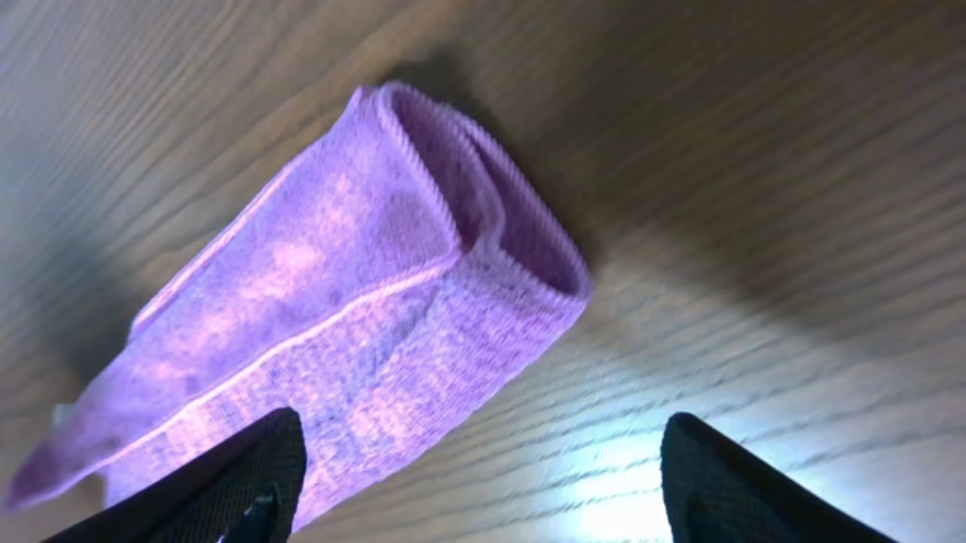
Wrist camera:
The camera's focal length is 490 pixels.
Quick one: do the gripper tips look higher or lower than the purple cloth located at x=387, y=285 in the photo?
Lower

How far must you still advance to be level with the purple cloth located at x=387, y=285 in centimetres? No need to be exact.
7

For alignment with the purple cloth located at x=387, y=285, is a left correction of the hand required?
Yes

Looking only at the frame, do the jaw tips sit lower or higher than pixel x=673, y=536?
Higher

